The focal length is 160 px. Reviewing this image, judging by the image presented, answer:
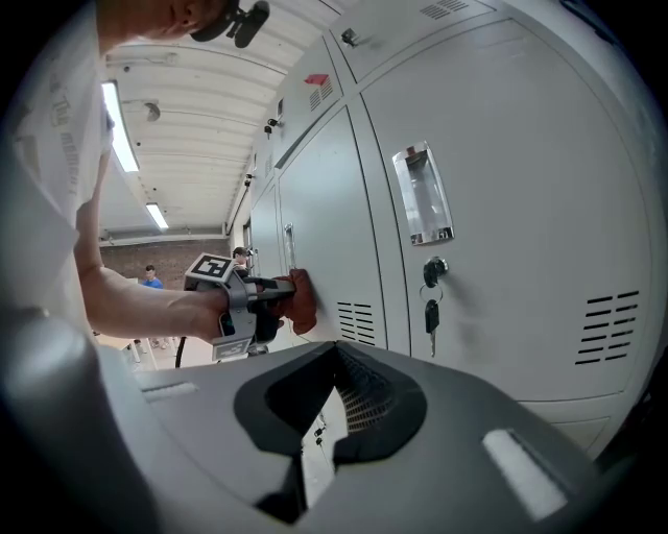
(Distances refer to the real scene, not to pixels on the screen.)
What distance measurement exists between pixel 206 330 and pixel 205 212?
442.4 cm

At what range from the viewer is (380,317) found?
190 mm

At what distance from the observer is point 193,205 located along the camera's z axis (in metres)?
2.642

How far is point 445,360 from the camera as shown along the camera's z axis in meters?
0.130

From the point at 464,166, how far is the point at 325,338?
322mm

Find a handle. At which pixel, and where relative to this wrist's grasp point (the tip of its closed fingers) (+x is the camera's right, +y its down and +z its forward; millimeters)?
(423, 194), offset (95, -124, 33)

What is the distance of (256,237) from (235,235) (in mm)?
4011

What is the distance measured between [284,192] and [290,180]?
0.038 meters

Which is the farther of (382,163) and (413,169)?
(382,163)

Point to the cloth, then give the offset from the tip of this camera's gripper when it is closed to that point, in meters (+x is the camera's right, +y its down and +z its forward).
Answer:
(303, 298), offset (-0.051, 0.009, 0.173)

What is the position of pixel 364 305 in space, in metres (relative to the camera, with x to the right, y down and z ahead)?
(0.040, 0.055, 0.207)

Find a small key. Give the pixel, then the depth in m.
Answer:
(430, 313), 0.111 m

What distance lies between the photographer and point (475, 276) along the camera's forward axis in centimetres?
11.1

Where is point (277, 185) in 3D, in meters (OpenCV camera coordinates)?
(-0.161, -0.222, 0.397)

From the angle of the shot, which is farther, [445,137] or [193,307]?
[193,307]

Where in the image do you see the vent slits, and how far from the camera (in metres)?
[357,322], 0.220 metres

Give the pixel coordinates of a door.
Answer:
[522, 136]

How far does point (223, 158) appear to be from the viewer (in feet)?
5.804

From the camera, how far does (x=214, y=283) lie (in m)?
0.194

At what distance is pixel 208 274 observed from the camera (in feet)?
0.640

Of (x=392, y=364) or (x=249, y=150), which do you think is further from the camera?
(x=249, y=150)

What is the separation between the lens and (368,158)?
180 mm
